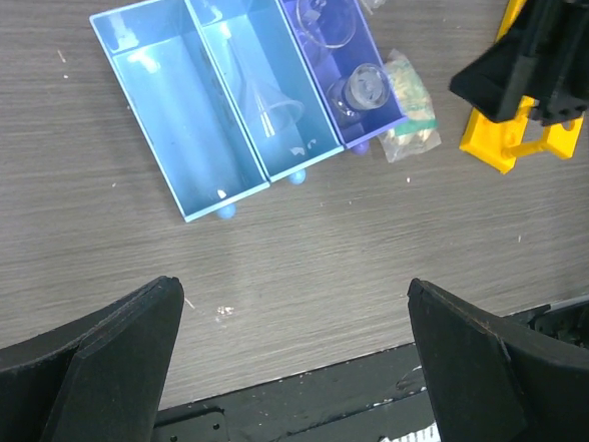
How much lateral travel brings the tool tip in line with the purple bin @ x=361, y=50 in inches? right: 2.4
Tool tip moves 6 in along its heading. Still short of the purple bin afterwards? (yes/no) Yes
